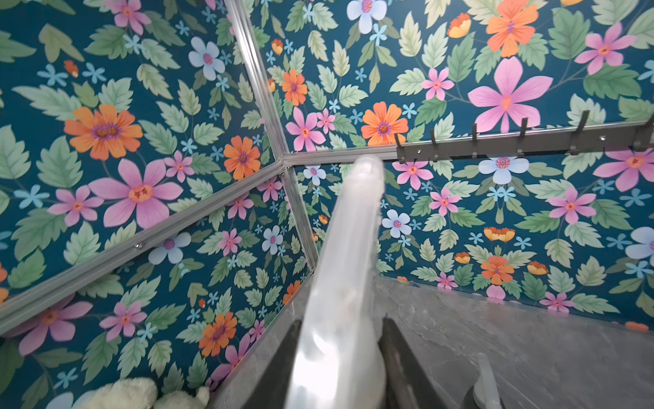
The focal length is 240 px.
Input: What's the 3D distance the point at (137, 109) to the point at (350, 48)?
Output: 46 cm
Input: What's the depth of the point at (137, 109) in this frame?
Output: 48 cm
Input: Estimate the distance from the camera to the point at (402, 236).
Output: 69 cm
